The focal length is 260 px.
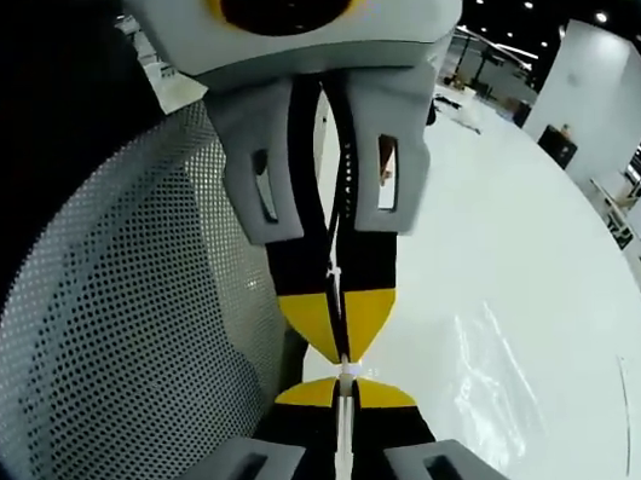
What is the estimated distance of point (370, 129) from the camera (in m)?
0.080

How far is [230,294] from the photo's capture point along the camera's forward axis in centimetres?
19.2

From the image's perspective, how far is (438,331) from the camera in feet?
0.703

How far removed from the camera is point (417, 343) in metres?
0.204

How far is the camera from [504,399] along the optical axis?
0.541ft

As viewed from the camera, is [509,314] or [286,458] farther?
[509,314]

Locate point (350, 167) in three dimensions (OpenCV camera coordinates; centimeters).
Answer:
(1.0, -2.7, 9.0)

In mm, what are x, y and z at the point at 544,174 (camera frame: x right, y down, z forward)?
(803, -258, 638)

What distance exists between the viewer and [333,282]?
0.358 feet

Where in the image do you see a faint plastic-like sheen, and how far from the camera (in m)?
(486, 363), 0.193 m

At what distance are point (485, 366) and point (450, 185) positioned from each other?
1.013 ft

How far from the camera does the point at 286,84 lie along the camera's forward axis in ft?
0.249

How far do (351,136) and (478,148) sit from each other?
691 millimetres

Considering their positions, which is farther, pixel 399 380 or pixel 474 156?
pixel 474 156

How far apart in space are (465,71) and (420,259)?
19.821 feet

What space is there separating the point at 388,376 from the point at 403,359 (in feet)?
0.069

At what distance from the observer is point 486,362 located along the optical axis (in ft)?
0.636

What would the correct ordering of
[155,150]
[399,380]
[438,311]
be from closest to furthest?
[155,150]
[399,380]
[438,311]

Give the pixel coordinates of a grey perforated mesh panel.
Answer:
[125,333]

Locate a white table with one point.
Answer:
(561, 248)
